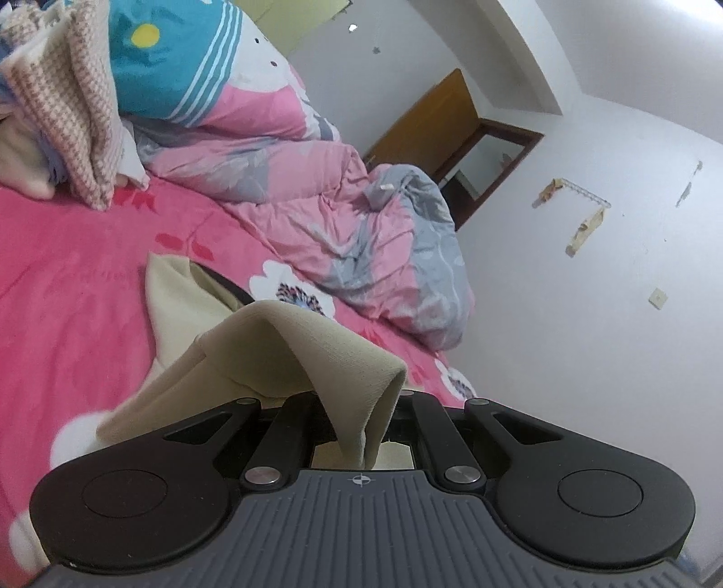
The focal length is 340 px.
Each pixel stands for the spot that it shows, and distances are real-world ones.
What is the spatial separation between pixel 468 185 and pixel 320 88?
1.607 m

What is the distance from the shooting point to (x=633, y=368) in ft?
3.662

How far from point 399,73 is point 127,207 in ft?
8.616

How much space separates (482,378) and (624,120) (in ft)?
6.808

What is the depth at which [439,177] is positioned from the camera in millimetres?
2967

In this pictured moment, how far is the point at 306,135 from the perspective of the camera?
80.9cm

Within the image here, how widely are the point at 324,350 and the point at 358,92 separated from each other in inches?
108.13

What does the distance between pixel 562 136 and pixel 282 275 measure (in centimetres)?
239.5

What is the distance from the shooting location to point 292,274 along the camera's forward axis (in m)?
0.685

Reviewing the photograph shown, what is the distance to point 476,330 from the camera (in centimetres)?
183.6

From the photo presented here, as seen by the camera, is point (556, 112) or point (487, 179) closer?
point (556, 112)

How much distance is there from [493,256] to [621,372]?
1.089 meters

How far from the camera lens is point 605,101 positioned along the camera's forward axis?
1759 millimetres

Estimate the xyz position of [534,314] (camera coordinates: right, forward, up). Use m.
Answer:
(0.911, 1.621, -0.090)

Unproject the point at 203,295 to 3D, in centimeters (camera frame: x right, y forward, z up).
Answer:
(-18.3, 35.8, 0.2)

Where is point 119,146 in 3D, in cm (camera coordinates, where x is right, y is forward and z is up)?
(-38.5, 38.8, 23.9)

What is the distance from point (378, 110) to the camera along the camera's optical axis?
242.3 centimetres

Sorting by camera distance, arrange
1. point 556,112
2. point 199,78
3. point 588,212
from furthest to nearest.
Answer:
point 556,112
point 588,212
point 199,78

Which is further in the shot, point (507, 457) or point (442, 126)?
point (442, 126)

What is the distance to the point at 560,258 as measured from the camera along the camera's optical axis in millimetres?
1647

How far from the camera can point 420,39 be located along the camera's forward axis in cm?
215.5

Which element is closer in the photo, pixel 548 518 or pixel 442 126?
pixel 548 518

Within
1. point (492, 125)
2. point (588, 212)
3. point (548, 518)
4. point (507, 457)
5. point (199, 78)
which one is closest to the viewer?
point (548, 518)
